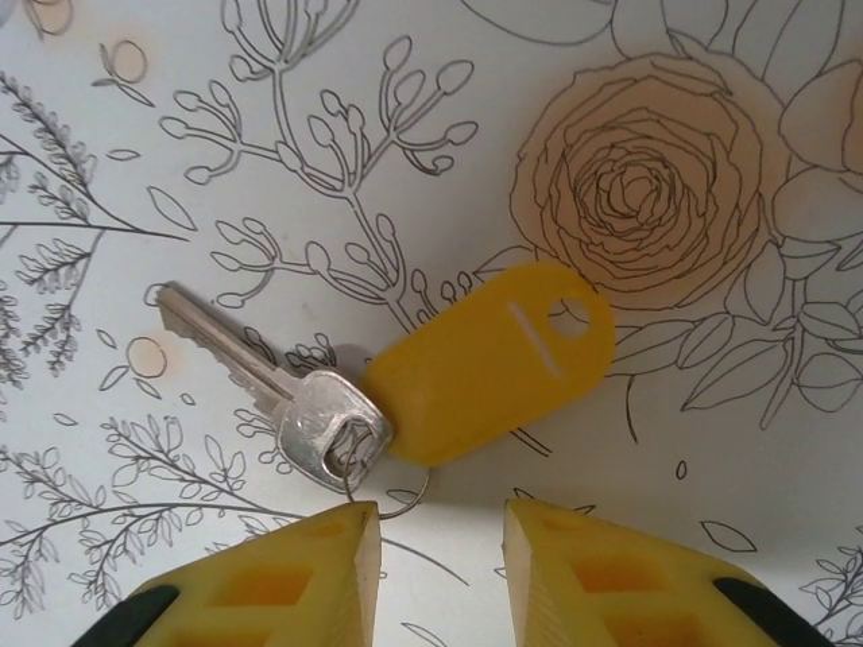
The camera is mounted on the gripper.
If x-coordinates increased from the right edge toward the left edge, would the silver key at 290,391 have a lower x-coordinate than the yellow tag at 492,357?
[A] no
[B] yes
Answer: [A] no
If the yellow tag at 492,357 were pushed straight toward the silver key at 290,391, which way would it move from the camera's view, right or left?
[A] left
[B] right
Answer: [A] left
